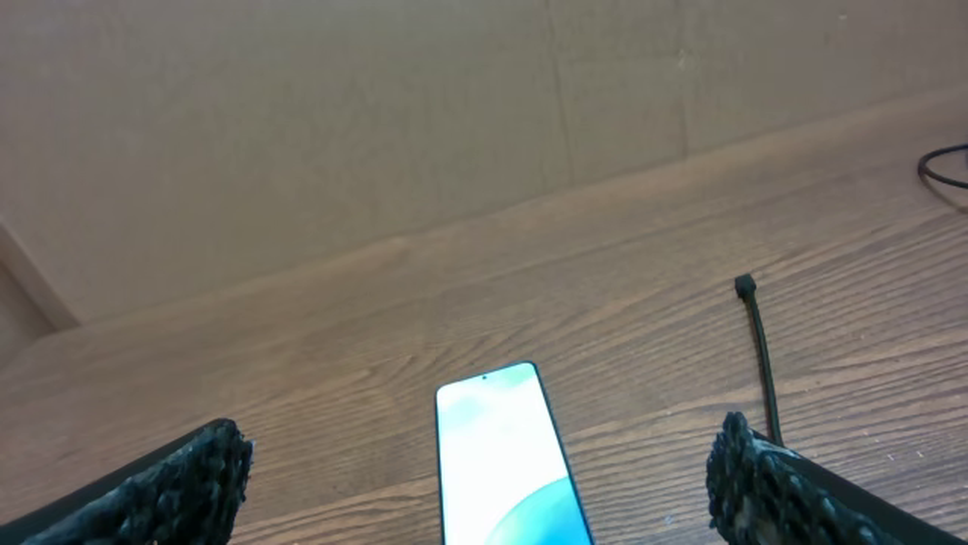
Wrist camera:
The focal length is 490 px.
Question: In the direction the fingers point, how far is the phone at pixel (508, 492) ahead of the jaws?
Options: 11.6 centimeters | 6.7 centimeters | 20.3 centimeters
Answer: 11.6 centimeters

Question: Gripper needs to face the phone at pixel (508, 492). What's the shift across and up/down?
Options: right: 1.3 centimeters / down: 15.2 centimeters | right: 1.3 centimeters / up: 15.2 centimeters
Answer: right: 1.3 centimeters / down: 15.2 centimeters

